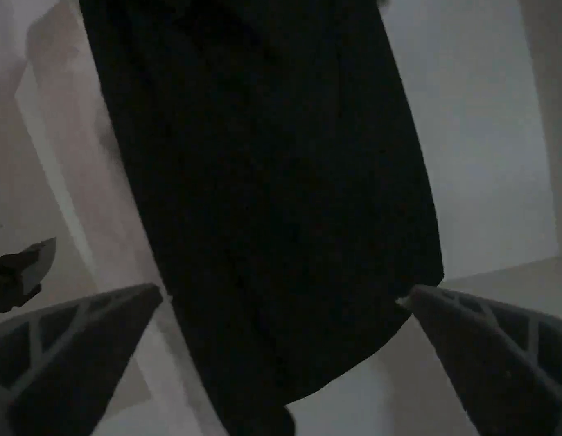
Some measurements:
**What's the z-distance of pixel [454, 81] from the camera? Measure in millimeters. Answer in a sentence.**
The depth of pixel [454, 81] is 618 mm.

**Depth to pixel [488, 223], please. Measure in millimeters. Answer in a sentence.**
The camera is separated from pixel [488, 223] by 698 mm.

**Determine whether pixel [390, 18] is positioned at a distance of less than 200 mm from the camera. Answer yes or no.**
no

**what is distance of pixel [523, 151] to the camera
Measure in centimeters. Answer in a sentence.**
Seen from the camera, pixel [523, 151] lies at a depth of 64 cm.

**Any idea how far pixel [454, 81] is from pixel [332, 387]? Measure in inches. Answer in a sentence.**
Between pixel [454, 81] and pixel [332, 387], the distance is 21 in.

